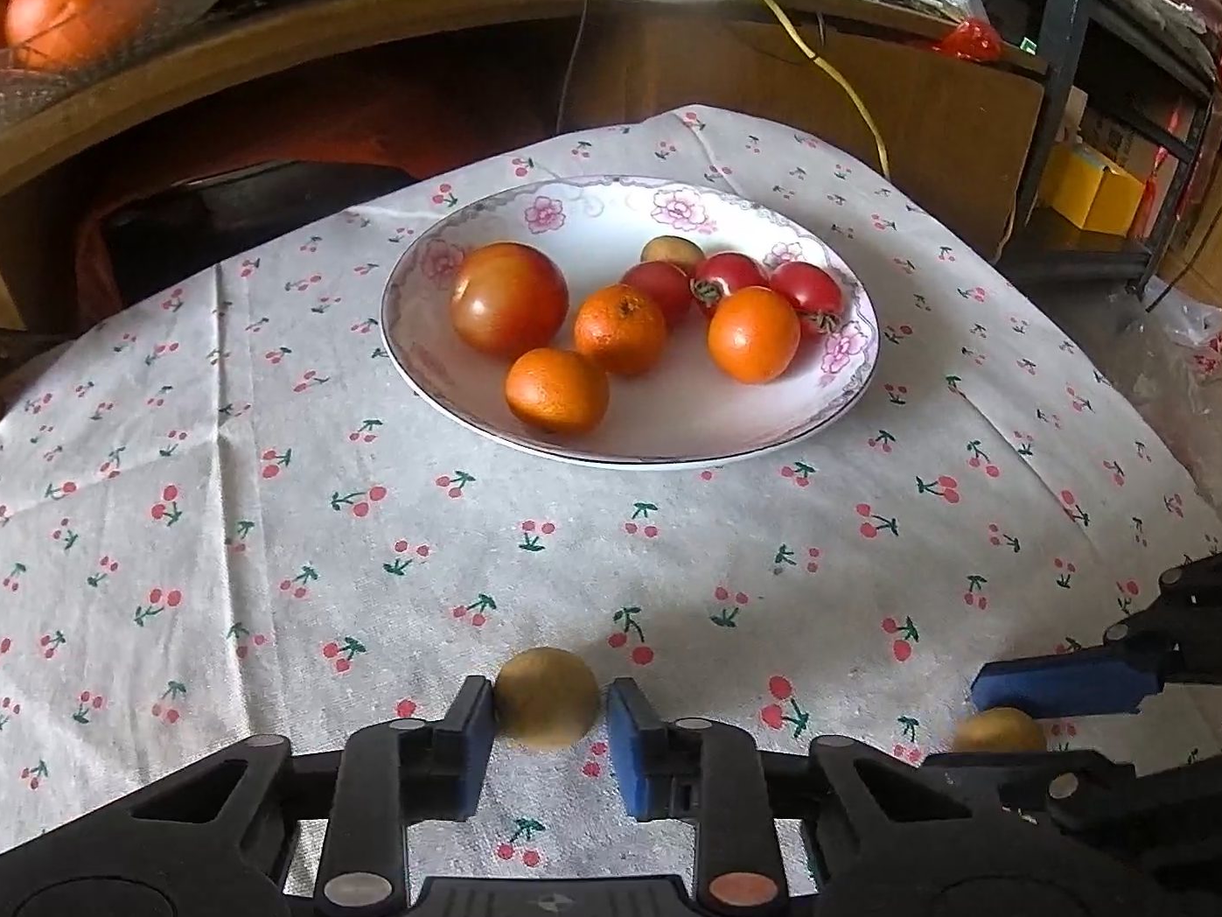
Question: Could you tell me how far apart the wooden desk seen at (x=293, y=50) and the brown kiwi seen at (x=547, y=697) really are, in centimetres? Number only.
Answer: 30.8

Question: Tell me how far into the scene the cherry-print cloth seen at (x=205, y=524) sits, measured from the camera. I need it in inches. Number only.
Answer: 8.2

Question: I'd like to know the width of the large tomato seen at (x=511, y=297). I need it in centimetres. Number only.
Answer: 4.2

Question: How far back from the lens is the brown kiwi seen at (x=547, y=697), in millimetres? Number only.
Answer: 144

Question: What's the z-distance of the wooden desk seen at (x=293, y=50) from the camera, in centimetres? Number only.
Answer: 22.7

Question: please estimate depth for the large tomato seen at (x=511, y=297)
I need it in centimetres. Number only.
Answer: 21.3

